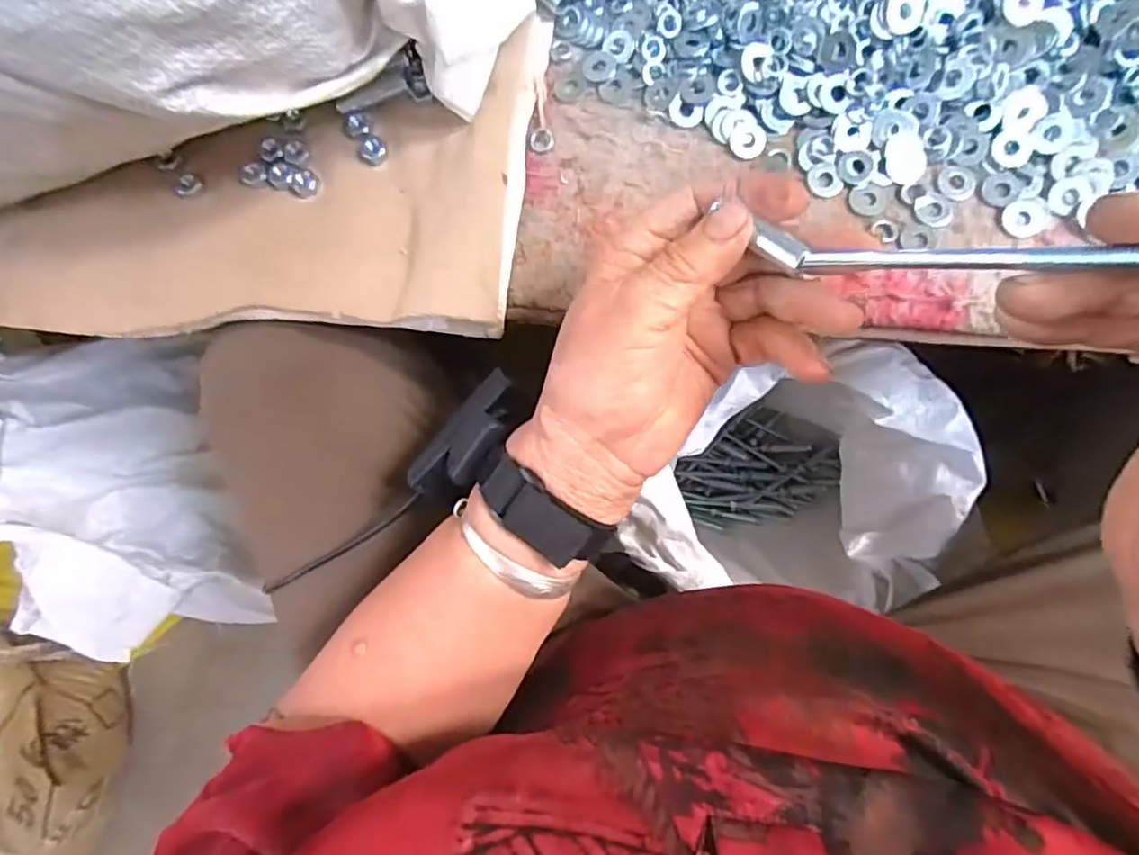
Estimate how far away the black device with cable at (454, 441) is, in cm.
29.7
